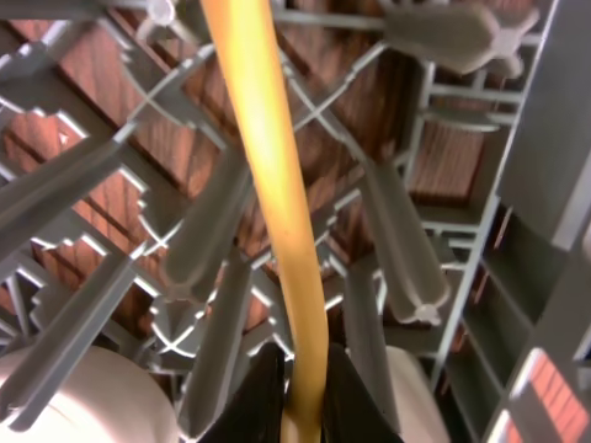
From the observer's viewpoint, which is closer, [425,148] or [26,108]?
[26,108]

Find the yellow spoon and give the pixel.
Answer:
[273, 185]

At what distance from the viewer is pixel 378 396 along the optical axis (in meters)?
0.123

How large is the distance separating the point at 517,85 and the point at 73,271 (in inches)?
8.12

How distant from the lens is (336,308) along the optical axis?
7.42 inches

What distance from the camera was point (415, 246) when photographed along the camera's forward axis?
0.312ft

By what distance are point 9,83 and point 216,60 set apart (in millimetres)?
69

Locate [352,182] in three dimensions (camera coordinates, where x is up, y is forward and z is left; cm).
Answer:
(1.6, 16.1, -2.3)

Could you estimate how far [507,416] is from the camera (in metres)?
0.142

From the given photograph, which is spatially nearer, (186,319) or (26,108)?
(26,108)

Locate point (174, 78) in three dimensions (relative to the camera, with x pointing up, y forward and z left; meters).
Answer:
(0.047, 0.129, 0.039)

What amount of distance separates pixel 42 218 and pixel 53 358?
4.6 centimetres

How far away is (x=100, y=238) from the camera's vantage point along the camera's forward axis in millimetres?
178

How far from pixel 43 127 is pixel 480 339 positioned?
19.8cm

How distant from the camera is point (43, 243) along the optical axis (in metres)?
0.155

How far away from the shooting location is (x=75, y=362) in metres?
0.133

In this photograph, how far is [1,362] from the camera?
15.4 cm

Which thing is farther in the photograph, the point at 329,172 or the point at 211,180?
the point at 329,172
